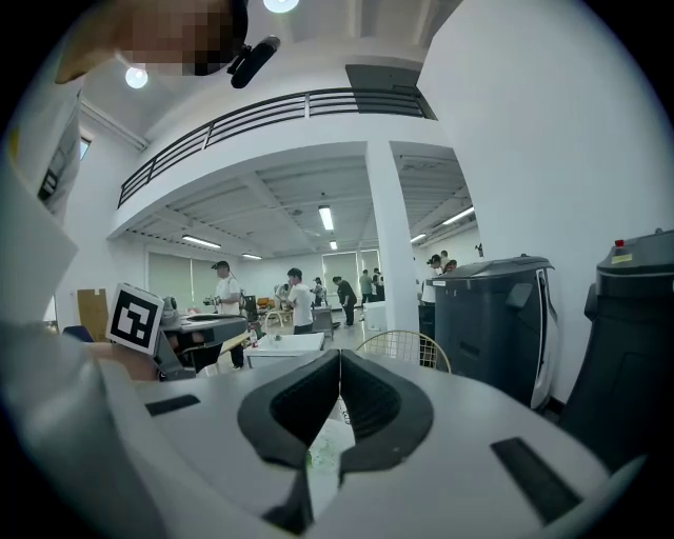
Question: Let me check the distance from the spot at 334,331 to the spot at 459,275.
(1) 7.7 feet
(2) 12.4 feet
Answer: 2

Question: Let me check the distance from the spot at 438,285 to the spot at 270,205.
(1) 8.6 feet
(2) 12.1 feet
Answer: 1

Question: Let me check the distance from the spot at 279,353 to the spot at 216,230.
(1) 11.8 feet
(2) 7.5 feet
Answer: 1

Question: is the spot at 438,285 closer than 1 foot to the camera
(1) No
(2) Yes
Answer: 1

Question: Depth-wise, which is further back, the spot at 216,230 or the spot at 279,353?
(1) the spot at 279,353
(2) the spot at 216,230
Answer: 2

Question: The spot at 270,205 vs the spot at 334,331: is the first one farther from the camera?
(1) Yes
(2) No
Answer: 2

Question: Determine whether the spot at 399,350 or the spot at 459,275 is closer to the camera.
(1) the spot at 459,275
(2) the spot at 399,350
Answer: 1

